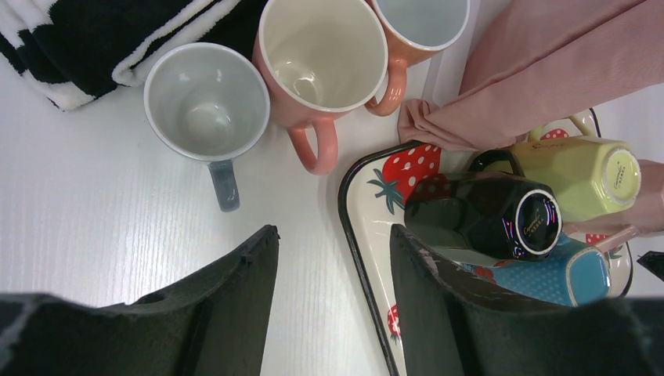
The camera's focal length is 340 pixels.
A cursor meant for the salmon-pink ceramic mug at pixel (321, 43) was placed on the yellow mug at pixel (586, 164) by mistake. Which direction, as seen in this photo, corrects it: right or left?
left
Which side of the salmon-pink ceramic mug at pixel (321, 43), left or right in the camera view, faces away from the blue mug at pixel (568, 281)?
left
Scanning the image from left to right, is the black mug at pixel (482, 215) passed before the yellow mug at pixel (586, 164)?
yes
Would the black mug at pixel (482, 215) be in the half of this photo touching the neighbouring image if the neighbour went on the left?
no
